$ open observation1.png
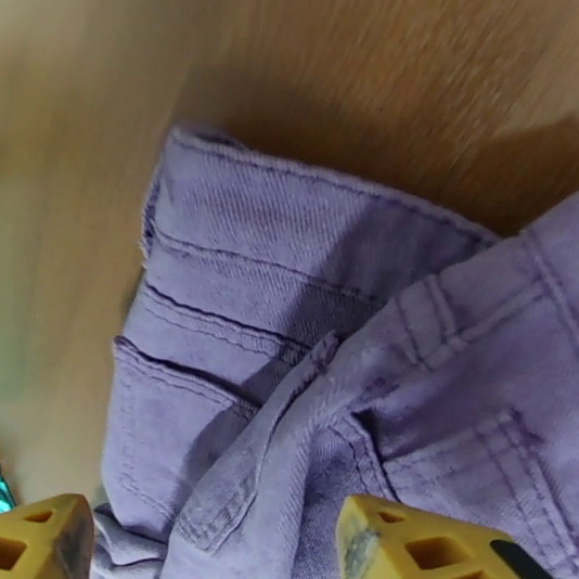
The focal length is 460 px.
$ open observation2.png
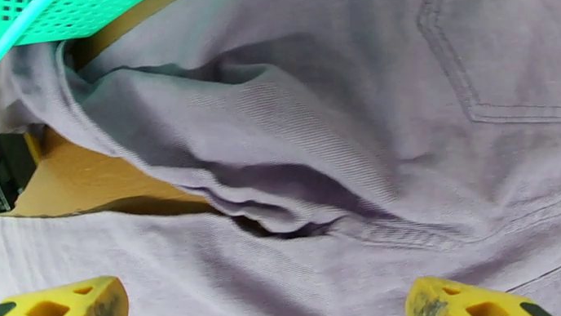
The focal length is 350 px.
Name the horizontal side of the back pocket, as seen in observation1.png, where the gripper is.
Right.
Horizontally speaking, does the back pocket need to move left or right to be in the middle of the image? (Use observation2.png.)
Left.
